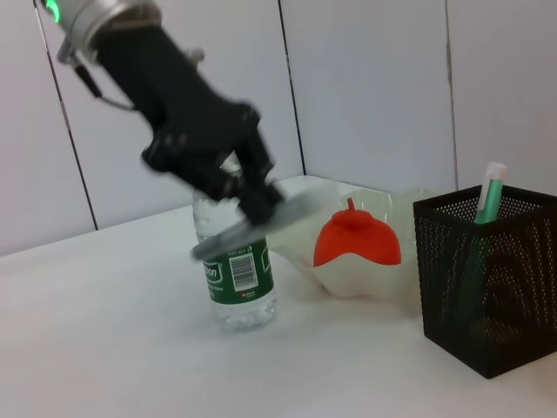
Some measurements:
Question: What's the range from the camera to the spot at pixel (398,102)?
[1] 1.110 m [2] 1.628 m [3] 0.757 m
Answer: 3

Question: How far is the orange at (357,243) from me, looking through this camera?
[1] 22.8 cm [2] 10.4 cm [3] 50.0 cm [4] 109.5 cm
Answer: 3

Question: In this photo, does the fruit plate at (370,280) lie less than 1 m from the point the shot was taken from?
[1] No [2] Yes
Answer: 2

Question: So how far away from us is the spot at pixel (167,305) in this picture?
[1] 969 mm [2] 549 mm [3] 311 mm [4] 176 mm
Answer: 2

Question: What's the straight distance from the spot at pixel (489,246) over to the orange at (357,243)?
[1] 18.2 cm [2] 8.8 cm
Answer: 1

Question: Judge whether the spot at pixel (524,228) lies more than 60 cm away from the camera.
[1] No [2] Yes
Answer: 1

